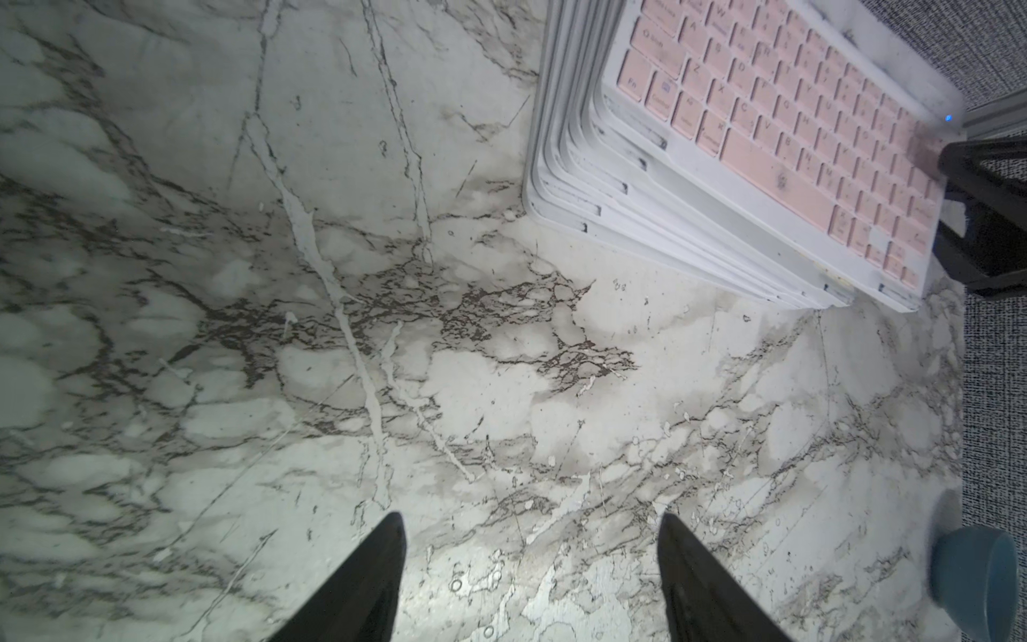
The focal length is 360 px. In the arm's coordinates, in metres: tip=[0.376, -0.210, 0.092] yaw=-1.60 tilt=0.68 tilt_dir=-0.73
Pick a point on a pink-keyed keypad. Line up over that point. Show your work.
Pink-keyed keypad: at (729, 70)
Where the gripper would land: (441, 447)
Error right in the picture ≈ 0.131 m
Error up in the picture ≈ 0.174 m
Picture right, in the arm's axes = (cos(yaw), sin(yaw)) = (cos(-1.60), sin(-1.60)) = (-0.029, -1.000)
Picture up, in the arm's axes = (-sin(yaw), cos(yaw)) = (1.000, -0.029)
Move = error right * picture right + error up * picture up = 0.131 * (-0.029, -1.000) + 0.174 * (1.000, -0.029) = (0.170, -0.136) m
New position = tip + move = (0.376, -0.210) + (0.170, -0.136) = (0.546, -0.346) m
Distance to move = sqrt(0.170^2 + (-0.136)^2) = 0.218 m
Already lined up (within 0.02 m)? 0.218 >= 0.02, so no
